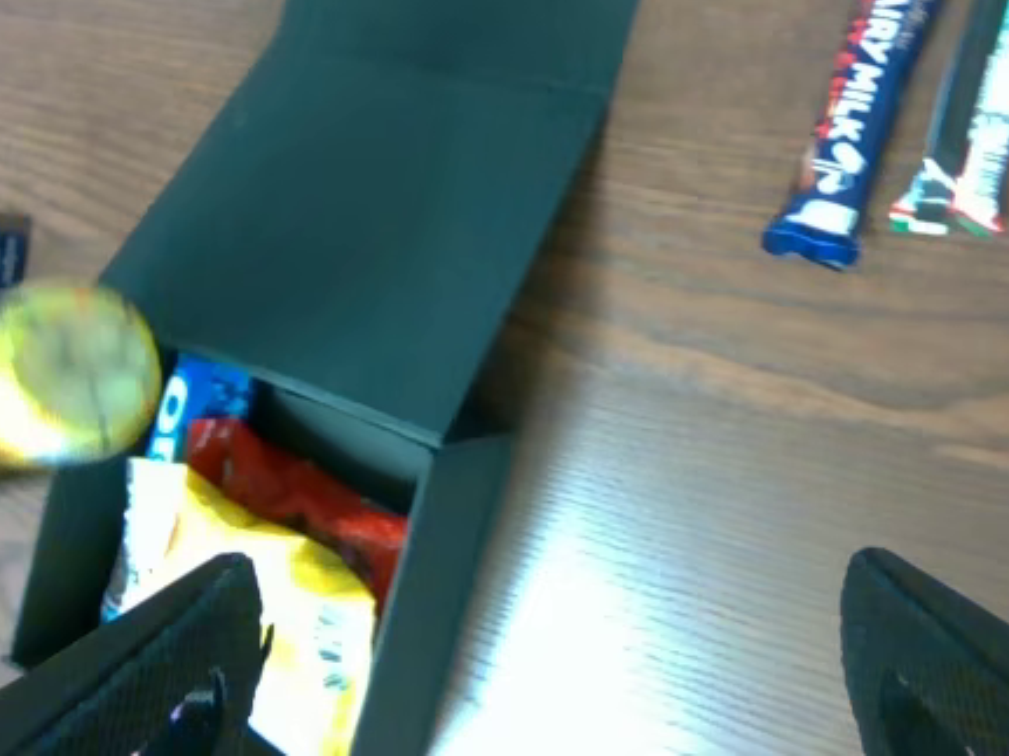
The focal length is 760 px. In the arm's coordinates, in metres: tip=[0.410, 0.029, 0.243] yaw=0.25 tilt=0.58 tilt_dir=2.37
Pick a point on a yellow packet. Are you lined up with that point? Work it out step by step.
Yellow packet: at (317, 595)
Spot straight below the gripper: (732, 444)
Error right in the picture ≈ -0.161 m
Error up in the picture ≈ -0.062 m
Picture right, in the arm's axes = (cos(yaw), sin(yaw)) = (cos(0.25), sin(0.25)) = (0.969, 0.247)
Picture up, in the arm's axes = (-sin(yaw), cos(yaw)) = (-0.247, 0.969)
Move = error right × picture right + error up × picture up = -0.161 × (0.969, 0.247) + (-0.062) × (-0.247, 0.969) = (-0.141, -0.100) m
New position = tip + move = (0.410, 0.029) + (-0.141, -0.100) = (0.269, -0.071) m
Length of the move = √((-0.141)² + (-0.100)²) = 0.173 m
Lined up (within 0.02 m)? 0.173 ≥ 0.02, so no
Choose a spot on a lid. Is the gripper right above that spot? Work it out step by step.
Lid: at (321, 263)
Spot straight below the gripper: (732, 444)
Error right in the picture ≈ -0.173 m
Error up in the picture ≈ 0.080 m
Picture right, in the arm's axes = (cos(yaw), sin(yaw)) = (cos(0.25), sin(0.25)) = (0.969, 0.247)
Picture up, in the arm's axes = (-sin(yaw), cos(yaw)) = (-0.247, 0.969)
Move = error right × picture right + error up × picture up = -0.173 × (0.969, 0.247) + 0.080 × (-0.247, 0.969) = (-0.187, 0.035) m
New position = tip + move = (0.410, 0.029) + (-0.187, 0.035) = (0.223, 0.064) m
Length of the move = √((-0.187)² + 0.035²) = 0.190 m
Lined up (within 0.02 m)? 0.190 ≥ 0.02, so no
